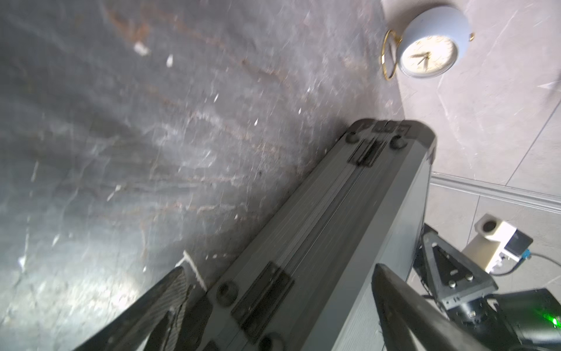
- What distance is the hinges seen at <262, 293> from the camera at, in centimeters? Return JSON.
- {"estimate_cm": 14.7}
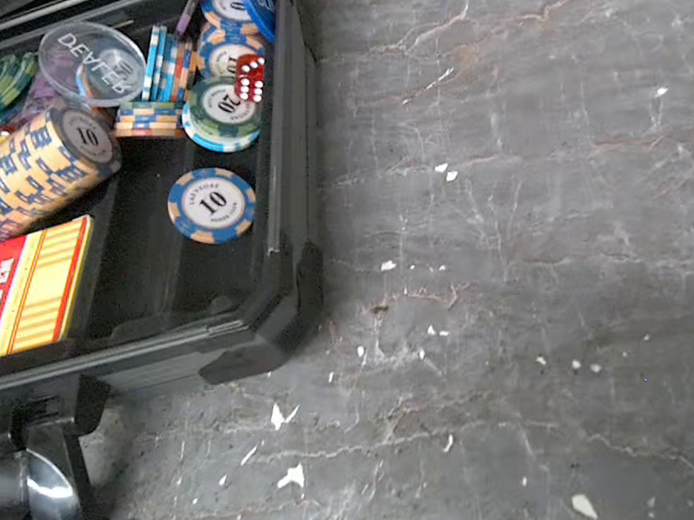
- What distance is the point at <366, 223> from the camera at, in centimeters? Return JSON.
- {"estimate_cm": 28.6}
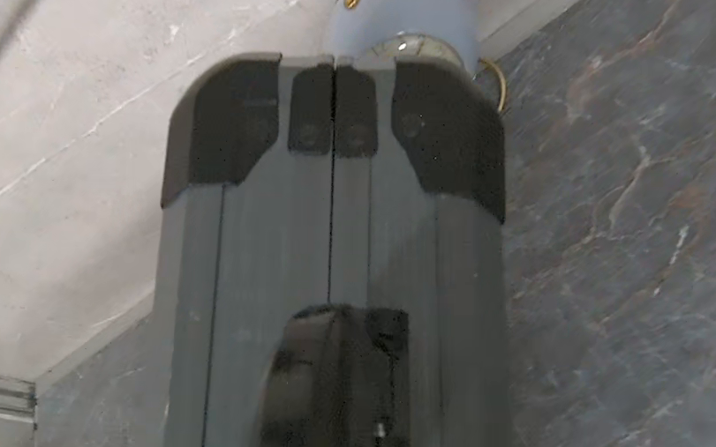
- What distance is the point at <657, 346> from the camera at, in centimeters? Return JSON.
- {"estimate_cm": 28.6}
